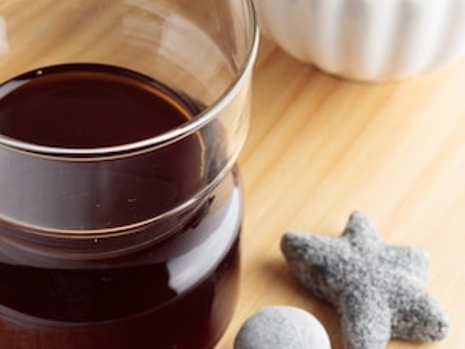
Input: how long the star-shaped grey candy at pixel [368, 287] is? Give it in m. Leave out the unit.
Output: 0.037
